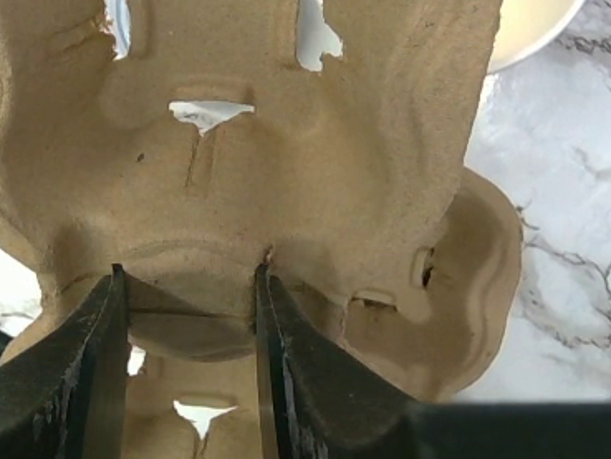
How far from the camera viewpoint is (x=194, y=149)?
0.15 m

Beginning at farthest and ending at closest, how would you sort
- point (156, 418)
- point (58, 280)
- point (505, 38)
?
point (505, 38), point (156, 418), point (58, 280)

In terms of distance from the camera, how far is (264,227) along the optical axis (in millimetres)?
143

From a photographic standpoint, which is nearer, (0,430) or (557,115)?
(0,430)

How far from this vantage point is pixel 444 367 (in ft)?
0.98

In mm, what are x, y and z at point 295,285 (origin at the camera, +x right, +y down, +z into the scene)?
(-2, 12, 144)

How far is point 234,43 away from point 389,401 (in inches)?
3.86

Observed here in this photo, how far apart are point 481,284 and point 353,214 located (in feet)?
0.53

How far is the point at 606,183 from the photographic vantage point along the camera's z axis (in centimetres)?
33.8

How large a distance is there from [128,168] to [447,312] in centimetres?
20.0

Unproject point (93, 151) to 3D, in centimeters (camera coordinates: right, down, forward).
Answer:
(-5.0, -1.8, 14.7)

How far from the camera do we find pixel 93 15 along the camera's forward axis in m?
0.14

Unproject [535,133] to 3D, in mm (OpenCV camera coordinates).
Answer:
(113, -48, 336)

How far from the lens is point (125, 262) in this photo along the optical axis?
14.1cm

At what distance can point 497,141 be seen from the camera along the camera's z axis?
13.29 inches

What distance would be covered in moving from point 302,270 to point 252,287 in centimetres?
1.1

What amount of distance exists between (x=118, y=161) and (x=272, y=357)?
0.208 ft

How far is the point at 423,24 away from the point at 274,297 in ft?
0.19

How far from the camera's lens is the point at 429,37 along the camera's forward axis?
114 millimetres

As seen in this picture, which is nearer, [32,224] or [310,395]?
[310,395]

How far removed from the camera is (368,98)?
127 mm

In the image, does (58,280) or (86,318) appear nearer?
(86,318)

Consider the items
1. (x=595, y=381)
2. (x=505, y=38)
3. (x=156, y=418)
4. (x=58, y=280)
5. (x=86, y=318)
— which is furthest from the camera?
(x=595, y=381)
